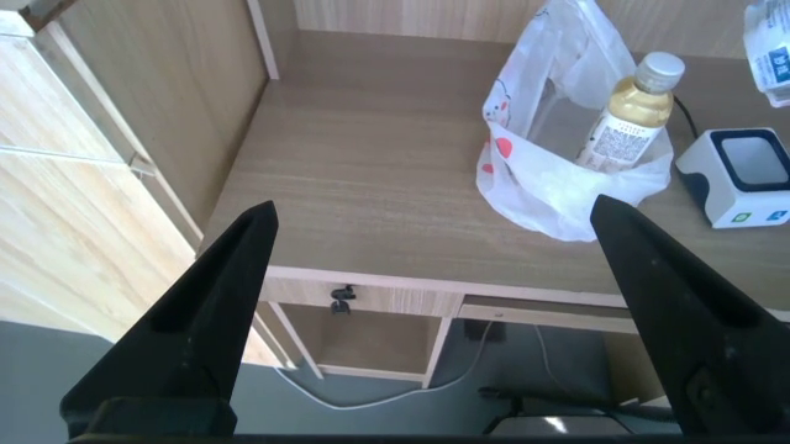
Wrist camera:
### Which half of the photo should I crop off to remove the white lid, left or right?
Right

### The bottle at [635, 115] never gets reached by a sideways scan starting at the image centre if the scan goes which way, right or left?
Left

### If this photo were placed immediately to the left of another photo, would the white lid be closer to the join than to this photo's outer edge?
Yes

